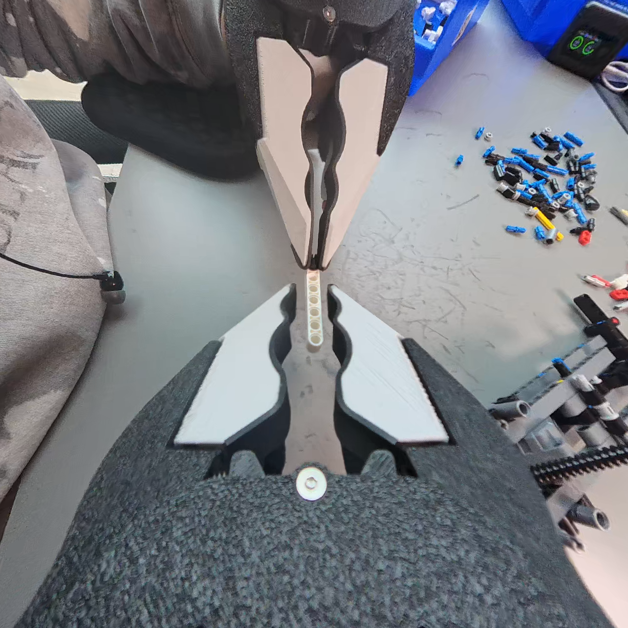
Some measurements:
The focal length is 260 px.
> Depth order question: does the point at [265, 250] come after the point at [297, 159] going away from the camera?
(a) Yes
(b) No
a
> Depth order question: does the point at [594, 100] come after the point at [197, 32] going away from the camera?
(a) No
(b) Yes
b
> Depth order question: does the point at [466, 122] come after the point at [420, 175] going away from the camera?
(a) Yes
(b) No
a
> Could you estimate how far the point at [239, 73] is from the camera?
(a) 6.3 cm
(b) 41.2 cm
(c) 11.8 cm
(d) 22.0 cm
c
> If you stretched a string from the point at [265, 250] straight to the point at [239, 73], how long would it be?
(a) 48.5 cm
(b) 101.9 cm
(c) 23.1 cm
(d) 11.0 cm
d
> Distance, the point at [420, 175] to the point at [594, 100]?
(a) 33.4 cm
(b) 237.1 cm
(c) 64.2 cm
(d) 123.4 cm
a
